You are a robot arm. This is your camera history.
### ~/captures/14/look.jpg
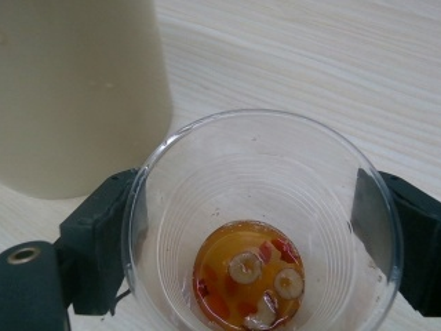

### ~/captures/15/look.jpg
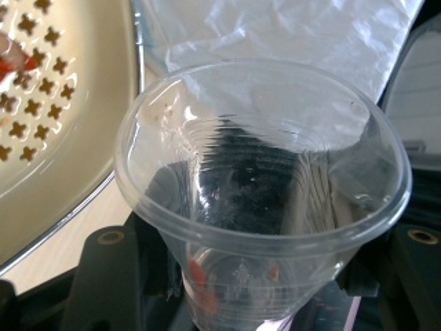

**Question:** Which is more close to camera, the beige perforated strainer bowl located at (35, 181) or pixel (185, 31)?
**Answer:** the beige perforated strainer bowl located at (35, 181)

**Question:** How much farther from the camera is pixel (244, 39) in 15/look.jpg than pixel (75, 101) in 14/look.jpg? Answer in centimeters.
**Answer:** 8.0 centimetres

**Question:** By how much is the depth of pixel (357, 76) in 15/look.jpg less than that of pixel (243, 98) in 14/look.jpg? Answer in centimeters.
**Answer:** 3.2 centimetres

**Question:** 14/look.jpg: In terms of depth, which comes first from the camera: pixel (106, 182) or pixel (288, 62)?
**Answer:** pixel (106, 182)

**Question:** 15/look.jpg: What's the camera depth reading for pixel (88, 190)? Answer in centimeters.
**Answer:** about 15.4 centimetres

